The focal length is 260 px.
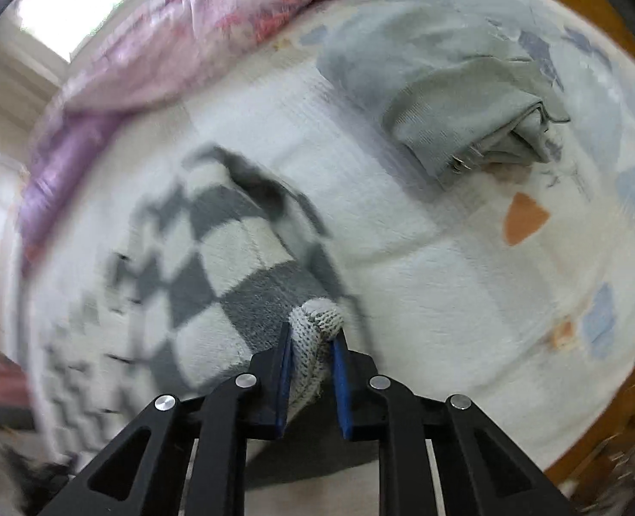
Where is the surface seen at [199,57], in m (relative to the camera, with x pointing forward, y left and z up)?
(0.340, 0.208, 0.365)

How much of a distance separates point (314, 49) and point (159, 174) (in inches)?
12.02

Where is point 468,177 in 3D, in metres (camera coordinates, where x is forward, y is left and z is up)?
(0.202, -0.136, 0.073)

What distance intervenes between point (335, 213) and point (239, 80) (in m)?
0.305

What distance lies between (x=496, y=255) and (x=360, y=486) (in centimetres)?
22.0

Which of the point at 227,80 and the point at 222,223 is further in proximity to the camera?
the point at 227,80

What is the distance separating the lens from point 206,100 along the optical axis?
355mm

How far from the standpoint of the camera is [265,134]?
0.941ft

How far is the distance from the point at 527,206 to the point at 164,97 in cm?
57.9

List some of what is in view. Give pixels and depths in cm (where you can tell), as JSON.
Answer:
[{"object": "sweater", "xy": [207, 278], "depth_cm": 13.6}, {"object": "bedcover", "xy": [460, 295], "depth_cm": 18.4}, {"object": "quilt", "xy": [147, 72], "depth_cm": 35.8}, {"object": "folded grey-green garment", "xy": [460, 110]}]

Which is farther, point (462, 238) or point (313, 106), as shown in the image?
point (313, 106)

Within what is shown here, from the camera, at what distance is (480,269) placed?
0.599ft

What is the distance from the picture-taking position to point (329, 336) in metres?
0.108

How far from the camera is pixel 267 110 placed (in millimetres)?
299

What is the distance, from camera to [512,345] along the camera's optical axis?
158mm

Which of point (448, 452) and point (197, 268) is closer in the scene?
point (448, 452)

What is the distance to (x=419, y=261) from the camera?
0.200 metres

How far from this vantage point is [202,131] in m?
0.330
